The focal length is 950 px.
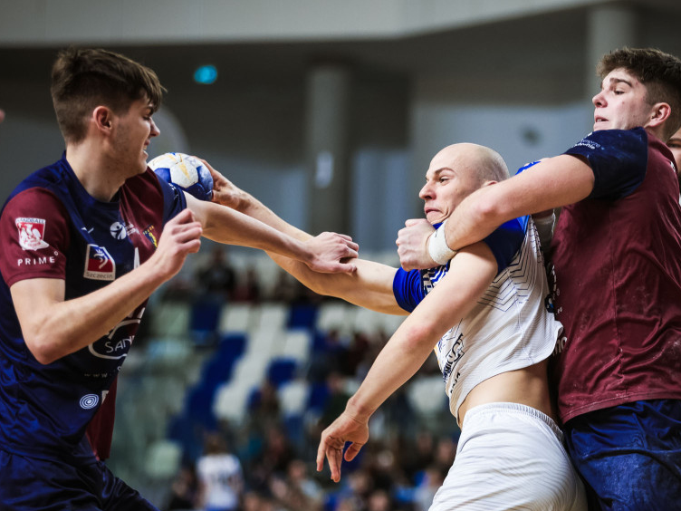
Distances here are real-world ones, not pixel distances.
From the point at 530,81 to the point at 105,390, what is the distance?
59.7 feet

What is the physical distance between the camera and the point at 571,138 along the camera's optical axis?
62.6 ft

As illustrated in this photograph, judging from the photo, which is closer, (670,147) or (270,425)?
(670,147)

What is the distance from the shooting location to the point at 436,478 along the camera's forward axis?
10162 mm

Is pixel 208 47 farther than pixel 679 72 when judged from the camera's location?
Yes

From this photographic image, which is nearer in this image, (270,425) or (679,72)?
(679,72)

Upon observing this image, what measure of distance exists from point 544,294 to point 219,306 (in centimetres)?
1346

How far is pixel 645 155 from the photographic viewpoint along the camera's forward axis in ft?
9.39

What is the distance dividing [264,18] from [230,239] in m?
15.4

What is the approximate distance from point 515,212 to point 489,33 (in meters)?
15.5

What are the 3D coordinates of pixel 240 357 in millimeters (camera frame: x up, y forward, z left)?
(-1661, 15573, 1628)

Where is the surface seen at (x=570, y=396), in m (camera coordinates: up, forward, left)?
(-0.43, 2.90, -0.71)

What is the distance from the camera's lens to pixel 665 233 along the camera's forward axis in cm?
288

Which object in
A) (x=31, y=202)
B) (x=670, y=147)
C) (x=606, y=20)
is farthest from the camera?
(x=606, y=20)

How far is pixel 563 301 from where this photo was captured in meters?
2.99

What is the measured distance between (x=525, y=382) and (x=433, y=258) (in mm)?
493

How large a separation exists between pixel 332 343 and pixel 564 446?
11.9 m

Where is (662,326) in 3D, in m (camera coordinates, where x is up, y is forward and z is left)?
(-0.21, 2.83, -0.97)

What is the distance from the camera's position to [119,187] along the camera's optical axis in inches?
126

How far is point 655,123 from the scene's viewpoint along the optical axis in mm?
3118

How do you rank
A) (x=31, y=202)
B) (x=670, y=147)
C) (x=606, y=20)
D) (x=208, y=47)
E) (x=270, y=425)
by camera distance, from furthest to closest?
(x=208, y=47) → (x=606, y=20) → (x=270, y=425) → (x=670, y=147) → (x=31, y=202)

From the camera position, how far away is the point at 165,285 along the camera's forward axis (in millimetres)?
15184

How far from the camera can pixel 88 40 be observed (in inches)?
733
